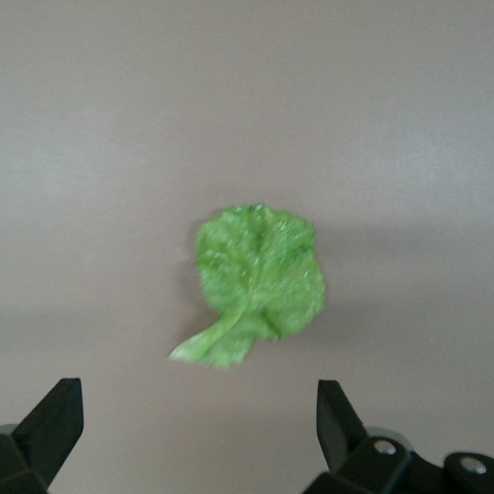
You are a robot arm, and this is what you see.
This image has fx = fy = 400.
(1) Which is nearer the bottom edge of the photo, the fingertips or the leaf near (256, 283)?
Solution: The fingertips.
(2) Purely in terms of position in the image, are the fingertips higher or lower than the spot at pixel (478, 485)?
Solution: Higher.
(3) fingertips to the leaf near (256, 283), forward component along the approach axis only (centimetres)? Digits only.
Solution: 19.2
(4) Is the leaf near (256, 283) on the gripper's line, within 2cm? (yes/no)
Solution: No.
